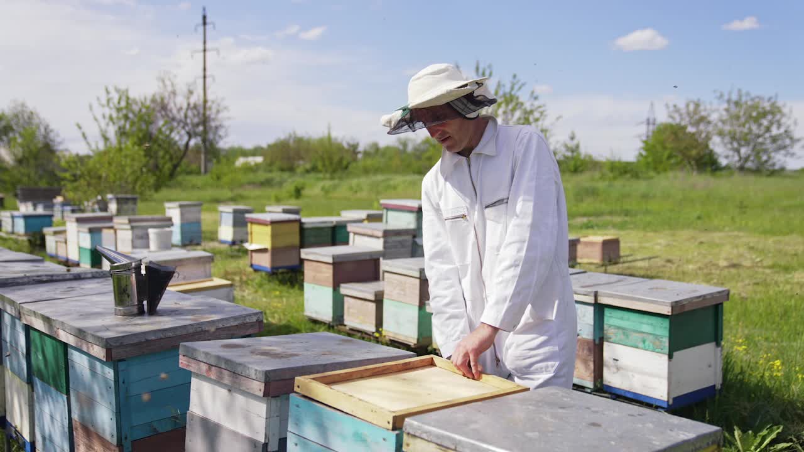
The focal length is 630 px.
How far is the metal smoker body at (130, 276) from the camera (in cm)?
263.9
